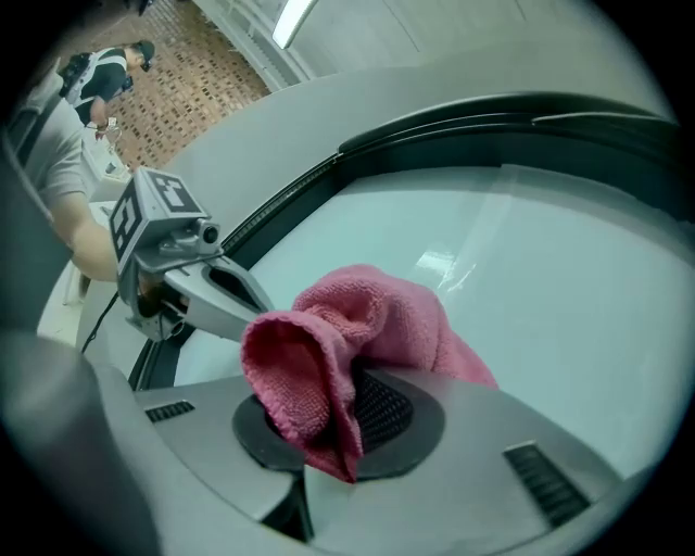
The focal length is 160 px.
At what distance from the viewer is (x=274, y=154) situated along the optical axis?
0.39 m

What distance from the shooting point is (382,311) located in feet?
0.27

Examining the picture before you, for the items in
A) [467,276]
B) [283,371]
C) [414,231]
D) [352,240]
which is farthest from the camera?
[352,240]

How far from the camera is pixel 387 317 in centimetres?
8.4

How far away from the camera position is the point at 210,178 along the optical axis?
0.32m

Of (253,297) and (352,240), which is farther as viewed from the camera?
(352,240)

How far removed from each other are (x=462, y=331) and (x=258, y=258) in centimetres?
43.7

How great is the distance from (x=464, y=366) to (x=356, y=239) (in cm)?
19.5

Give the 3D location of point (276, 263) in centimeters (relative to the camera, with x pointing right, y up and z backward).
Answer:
(-14.5, 2.9, -32.8)

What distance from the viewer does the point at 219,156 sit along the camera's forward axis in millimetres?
313

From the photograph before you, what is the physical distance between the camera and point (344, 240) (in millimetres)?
248

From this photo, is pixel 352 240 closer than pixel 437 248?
No

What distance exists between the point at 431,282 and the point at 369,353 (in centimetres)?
8.0

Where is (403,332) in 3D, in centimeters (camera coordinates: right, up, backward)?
(3.0, -2.9, -8.1)

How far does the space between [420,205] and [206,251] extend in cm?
26.5

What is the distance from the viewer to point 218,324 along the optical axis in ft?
0.34

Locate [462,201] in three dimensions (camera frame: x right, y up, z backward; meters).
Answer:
(0.146, 0.095, -0.171)

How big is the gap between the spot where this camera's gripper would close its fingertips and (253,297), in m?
0.10

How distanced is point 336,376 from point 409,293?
5.9 centimetres

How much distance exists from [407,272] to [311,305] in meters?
0.10

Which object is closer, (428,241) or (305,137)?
(428,241)

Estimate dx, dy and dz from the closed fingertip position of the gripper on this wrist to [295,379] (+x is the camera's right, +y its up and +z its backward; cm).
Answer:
(-1.7, 0.4, 3.7)

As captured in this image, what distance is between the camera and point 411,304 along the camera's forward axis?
84 millimetres

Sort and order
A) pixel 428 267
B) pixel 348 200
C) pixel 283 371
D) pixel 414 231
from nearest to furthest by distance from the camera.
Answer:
pixel 283 371 < pixel 428 267 < pixel 414 231 < pixel 348 200

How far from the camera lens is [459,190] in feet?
0.61

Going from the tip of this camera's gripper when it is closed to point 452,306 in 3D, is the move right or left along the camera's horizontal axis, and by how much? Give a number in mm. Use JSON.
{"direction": "right", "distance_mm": 85}

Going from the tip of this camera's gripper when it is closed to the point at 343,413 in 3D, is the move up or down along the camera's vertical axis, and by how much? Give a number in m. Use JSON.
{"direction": "down", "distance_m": 0.018}
